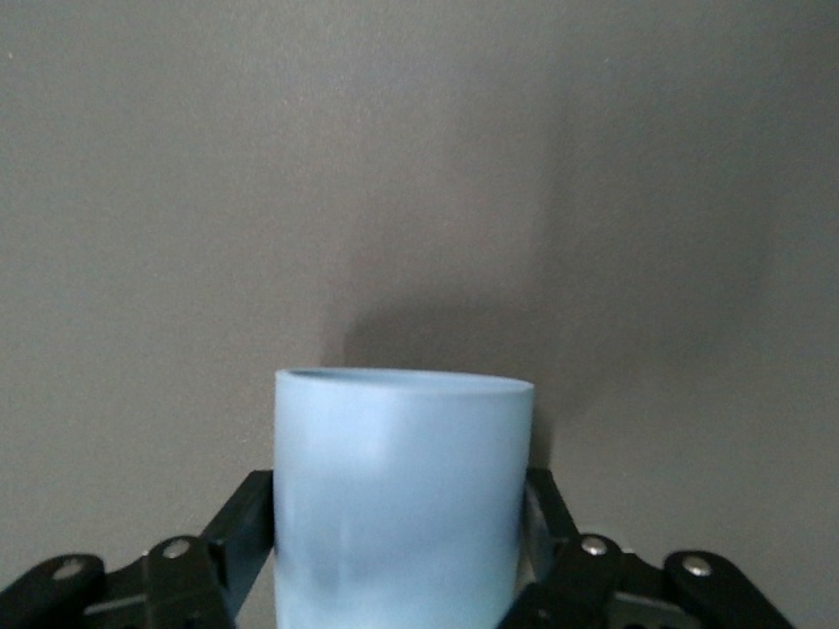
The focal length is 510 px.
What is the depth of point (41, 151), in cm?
19.6
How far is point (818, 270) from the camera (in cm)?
18.2
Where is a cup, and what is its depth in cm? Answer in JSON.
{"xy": [400, 464], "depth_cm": 11.3}
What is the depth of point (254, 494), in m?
0.14
